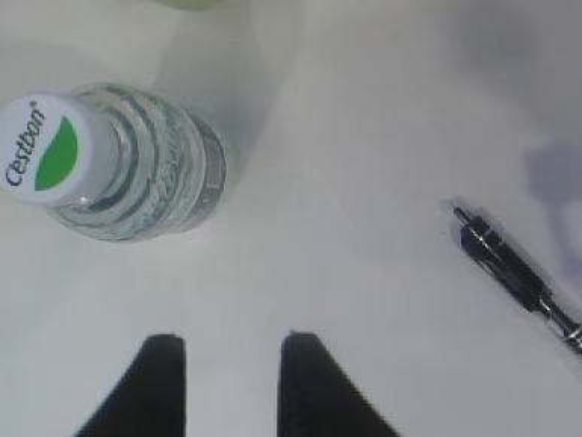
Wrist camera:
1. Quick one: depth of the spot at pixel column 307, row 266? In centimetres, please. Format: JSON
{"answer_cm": 37.3}
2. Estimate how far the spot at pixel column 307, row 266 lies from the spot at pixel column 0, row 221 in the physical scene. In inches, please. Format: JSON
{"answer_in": 6.5}
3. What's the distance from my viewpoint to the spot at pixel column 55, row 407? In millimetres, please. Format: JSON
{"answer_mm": 385}
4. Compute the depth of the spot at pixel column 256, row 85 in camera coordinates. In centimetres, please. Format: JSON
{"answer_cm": 37.3}
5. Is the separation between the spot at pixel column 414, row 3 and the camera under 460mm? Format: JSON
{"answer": true}
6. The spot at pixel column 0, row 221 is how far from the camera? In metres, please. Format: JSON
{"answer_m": 0.385}
